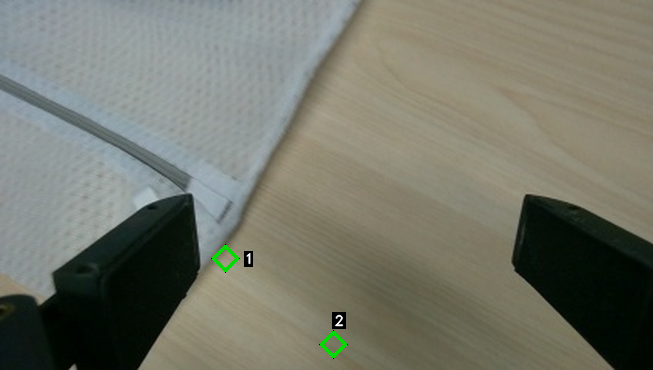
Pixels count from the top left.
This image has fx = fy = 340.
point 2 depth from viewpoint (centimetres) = 15
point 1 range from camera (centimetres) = 16
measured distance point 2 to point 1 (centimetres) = 6
